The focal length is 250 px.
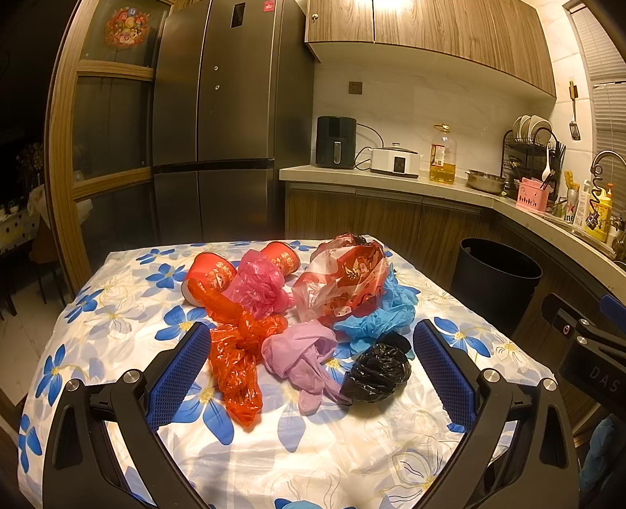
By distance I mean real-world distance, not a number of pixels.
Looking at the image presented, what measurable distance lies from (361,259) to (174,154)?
110.5 centimetres

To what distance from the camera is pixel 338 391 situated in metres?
0.230

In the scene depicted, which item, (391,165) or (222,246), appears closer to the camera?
(222,246)

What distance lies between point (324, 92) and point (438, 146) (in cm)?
79.5

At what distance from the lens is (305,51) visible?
41.15 inches

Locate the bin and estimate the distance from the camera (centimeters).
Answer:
(494, 281), 38.0 centimeters

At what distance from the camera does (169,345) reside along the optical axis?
25.9 centimetres

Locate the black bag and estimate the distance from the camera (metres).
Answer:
(378, 373), 0.220 metres

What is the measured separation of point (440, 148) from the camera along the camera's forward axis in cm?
113.4

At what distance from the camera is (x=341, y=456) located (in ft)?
0.542

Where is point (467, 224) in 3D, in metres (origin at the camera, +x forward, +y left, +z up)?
(0.948, -0.692, 0.135)

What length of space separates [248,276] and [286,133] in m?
0.948

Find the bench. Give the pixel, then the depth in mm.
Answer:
(332,454), 166 mm

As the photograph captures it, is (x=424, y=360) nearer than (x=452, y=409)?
No

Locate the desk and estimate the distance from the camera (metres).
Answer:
(125, 315), 0.290 metres

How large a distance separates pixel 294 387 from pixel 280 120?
104.5 cm

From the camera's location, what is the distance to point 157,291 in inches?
14.45

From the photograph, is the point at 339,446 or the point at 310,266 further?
the point at 310,266

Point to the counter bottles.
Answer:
(579,211)

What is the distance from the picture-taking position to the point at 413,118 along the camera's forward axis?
4.215ft

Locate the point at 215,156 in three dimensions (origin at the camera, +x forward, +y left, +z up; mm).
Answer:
(958, 426, 430)

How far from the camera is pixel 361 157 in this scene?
1327 millimetres
